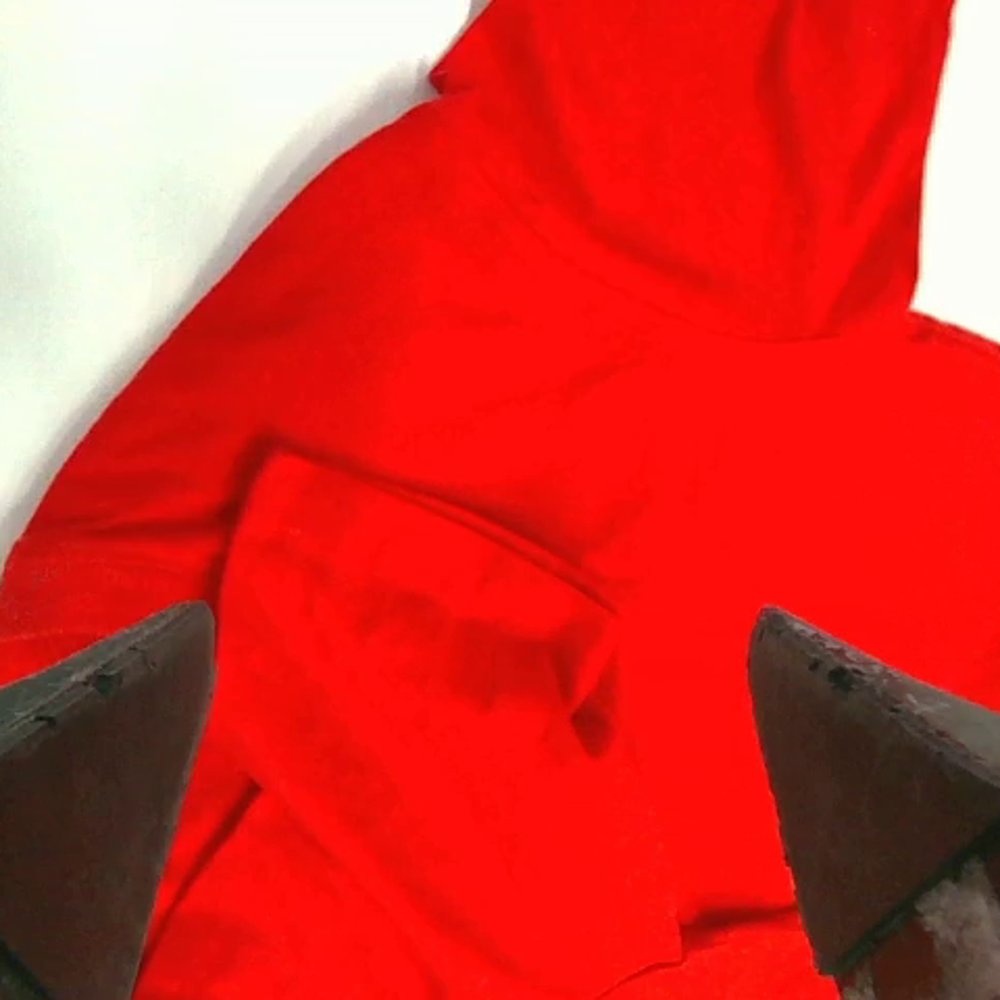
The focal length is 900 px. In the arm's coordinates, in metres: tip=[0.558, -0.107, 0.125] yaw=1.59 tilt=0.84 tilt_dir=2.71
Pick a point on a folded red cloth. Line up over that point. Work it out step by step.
Folded red cloth: pixel (578, 480)
Spot straight below the gripper: (310, 530)
Gap right in the image: about 0.083 m
Gap up in the image: about 0.009 m
Image right, in the arm's axes = (cos(yaw), sin(yaw)) = (cos(1.59), sin(1.59)) = (-0.019, 1.000)
Image up, in the arm's axes = (-sin(yaw), cos(yaw)) = (-1.000, -0.019)
Move = gap right * image right + gap up * image up = 0.083 * (-0.019, 1.000) + 0.009 * (-1.000, -0.019) = (-0.011, 0.083) m
New position = tip + move = (0.558, -0.107) + (-0.011, 0.083) = (0.547, -0.024) m
Distance to move = sqrt((-0.011)^2 + 0.083^2) = 0.084 m
Lined up before the move (within 0.02 m)? 0.084 >= 0.02, so no
